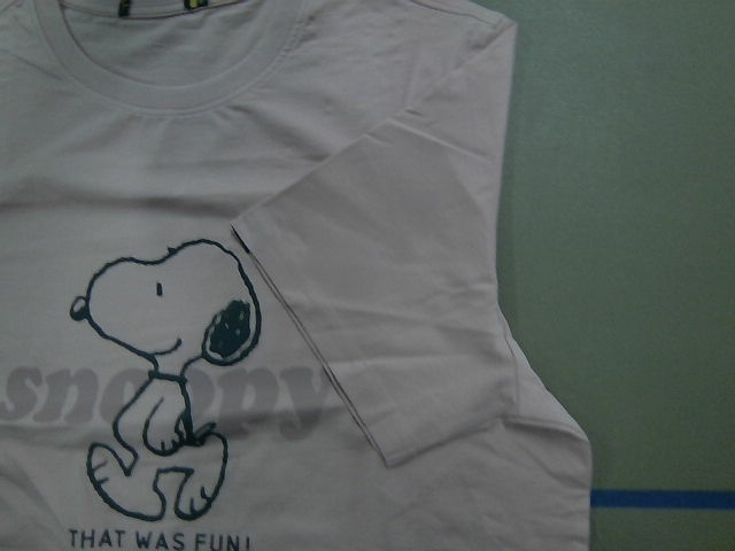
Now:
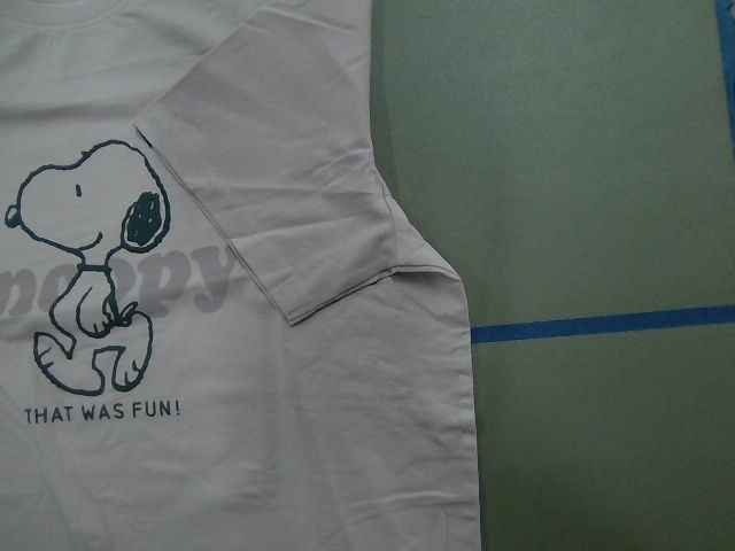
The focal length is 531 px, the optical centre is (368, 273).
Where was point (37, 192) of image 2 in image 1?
[111, 285]
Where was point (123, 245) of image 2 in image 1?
[204, 355]
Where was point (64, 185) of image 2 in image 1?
[144, 281]
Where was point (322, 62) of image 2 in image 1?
[443, 185]
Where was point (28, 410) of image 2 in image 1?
[73, 530]
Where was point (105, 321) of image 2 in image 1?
[175, 440]
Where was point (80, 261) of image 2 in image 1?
[153, 367]
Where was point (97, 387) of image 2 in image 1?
[156, 512]
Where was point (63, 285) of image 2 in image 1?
[130, 392]
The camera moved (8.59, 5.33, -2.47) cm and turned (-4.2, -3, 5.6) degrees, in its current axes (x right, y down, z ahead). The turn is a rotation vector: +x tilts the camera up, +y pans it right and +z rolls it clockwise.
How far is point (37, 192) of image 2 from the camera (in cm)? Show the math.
Match in image 1: (111, 285)
Lens distortion: small
Without the rotation = (111, 285) rotated by (4.2, 3, -5.6) degrees = (145, 269)
Shift in x = 145 − 37 = 108 px
Pixels from centre = 145 − 368 = -223 px
Depth = (focal length × move right − pixels from centre × move ahead) ÷ shift = (531 × 8.59 − (-223) × (-2.47)) ÷ 108 = (4561.29 − 550.81) ÷ 108 = 4010.48 ÷ 108 = 37.1 cm
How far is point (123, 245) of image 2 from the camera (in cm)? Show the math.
Match in image 1: (204, 355)
Lens distortion: small
Without the rotation = (204, 355) rotated by (4.2, 3, -5.6) degrees = (242, 329)
Shift in x = 242 − 123 = 119 px
Pixels from centre = 242 − 368 = -126 px
Depth = (focal length × move right − pixels from centre × move ahead) ÷ shift = (531 × 8.59 − (-126) × (-2.47)) ÷ 119 = (4561.29 − 311.22) ÷ 119 = 4250.07 ÷ 119 = 35.7 cm
